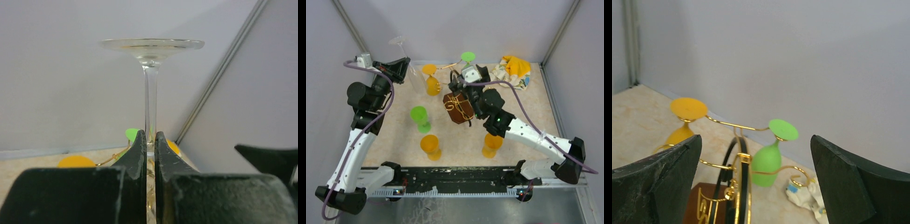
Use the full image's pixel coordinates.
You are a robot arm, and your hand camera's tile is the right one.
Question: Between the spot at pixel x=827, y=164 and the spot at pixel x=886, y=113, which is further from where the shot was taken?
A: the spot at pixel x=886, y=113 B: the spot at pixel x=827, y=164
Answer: A

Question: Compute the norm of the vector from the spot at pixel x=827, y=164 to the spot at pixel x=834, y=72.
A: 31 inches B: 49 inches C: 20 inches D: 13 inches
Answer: C

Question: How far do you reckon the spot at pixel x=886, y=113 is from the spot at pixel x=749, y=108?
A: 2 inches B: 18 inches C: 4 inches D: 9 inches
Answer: B

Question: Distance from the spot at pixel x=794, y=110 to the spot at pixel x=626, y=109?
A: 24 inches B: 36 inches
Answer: A

